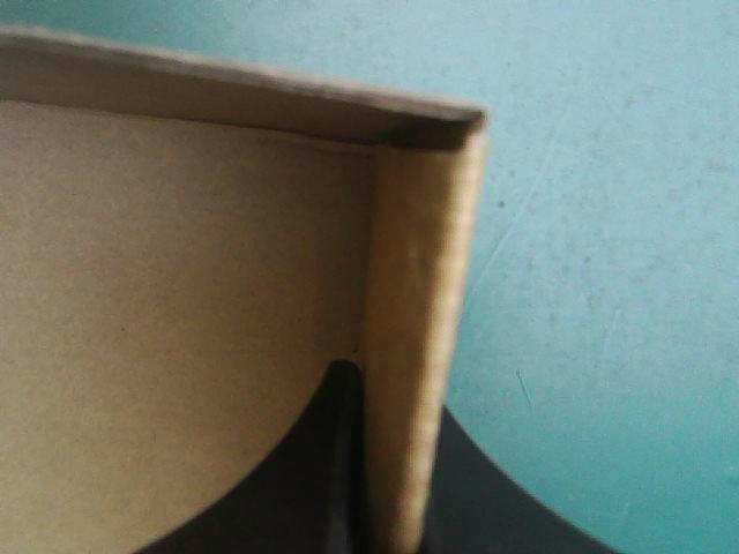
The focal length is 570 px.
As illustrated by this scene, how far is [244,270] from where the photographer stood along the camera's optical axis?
0.468ft

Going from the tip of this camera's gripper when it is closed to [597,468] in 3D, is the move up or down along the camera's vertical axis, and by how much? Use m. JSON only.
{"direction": "down", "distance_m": 0.032}

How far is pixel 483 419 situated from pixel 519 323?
1.18 inches

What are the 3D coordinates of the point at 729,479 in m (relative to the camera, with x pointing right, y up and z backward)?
(0.109, -0.069, -0.174)

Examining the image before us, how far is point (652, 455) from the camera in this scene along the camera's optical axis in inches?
6.74

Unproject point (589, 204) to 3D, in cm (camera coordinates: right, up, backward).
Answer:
(6.2, 1.3, -16.0)

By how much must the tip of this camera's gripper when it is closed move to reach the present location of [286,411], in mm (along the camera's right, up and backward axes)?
(-23, -10, -28)

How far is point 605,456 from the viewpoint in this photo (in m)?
0.17

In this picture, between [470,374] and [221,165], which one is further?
[470,374]

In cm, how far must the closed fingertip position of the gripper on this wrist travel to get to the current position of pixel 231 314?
4.5

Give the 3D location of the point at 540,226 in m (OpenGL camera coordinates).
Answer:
(0.049, 0.007, -0.160)

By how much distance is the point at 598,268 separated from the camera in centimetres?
16.3

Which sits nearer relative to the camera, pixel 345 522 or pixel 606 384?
pixel 345 522

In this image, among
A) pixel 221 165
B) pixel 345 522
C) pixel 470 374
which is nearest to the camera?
pixel 345 522

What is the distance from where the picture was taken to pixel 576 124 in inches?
6.20

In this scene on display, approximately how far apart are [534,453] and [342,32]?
0.13 meters

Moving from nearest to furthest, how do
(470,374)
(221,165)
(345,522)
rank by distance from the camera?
(345,522)
(221,165)
(470,374)

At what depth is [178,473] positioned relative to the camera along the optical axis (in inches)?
5.99

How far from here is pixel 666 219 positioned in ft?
0.53

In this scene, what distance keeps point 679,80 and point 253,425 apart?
0.486ft

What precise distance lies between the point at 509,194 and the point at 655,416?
79mm

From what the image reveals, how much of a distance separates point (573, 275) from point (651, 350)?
3.3cm

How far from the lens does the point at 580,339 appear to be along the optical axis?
0.17 meters

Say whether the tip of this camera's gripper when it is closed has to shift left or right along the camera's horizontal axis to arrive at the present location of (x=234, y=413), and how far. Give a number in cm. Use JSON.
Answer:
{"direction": "left", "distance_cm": 3.6}

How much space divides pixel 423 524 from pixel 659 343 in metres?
0.13

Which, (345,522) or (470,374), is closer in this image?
(345,522)

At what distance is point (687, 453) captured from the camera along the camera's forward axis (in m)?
0.17
